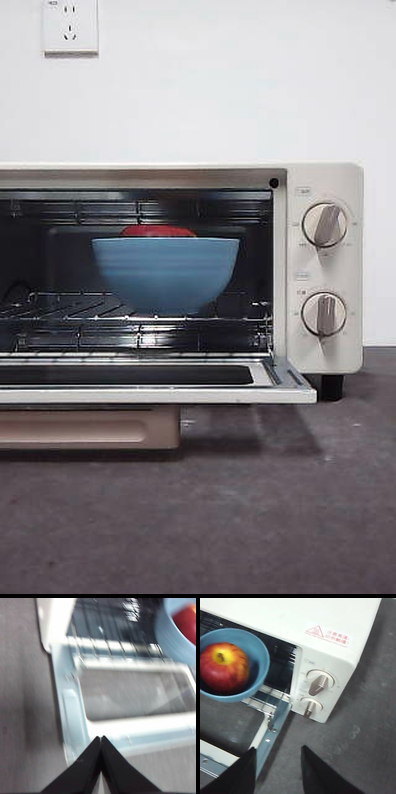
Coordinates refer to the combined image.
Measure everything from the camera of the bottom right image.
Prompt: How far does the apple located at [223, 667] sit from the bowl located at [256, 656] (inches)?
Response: 2.7 in

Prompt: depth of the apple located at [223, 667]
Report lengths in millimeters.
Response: 300 mm

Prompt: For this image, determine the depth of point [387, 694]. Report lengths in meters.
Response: 0.478 m

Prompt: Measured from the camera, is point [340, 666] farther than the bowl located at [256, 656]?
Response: no

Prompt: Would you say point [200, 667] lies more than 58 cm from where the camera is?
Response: no

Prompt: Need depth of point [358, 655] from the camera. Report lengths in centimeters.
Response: 25.3 cm

